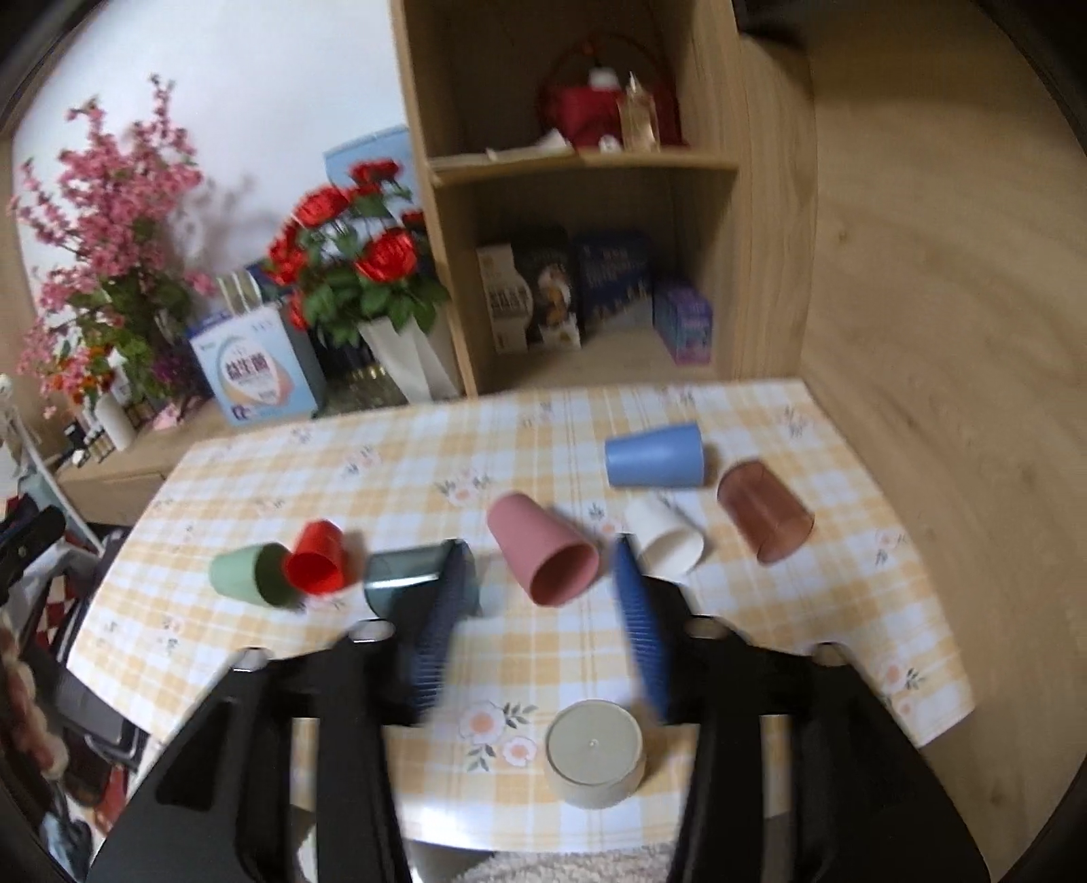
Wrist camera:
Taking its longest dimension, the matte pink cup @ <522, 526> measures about 11.8 centimetres.
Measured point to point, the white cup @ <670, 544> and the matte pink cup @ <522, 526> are 13.9 centimetres apart.
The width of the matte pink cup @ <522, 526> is 6.2 centimetres.
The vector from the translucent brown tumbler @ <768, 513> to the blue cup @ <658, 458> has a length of 13.1 centimetres.
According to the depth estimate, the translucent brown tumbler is 34.1 centimetres from the camera.
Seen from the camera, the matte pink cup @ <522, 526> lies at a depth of 36.7 centimetres.
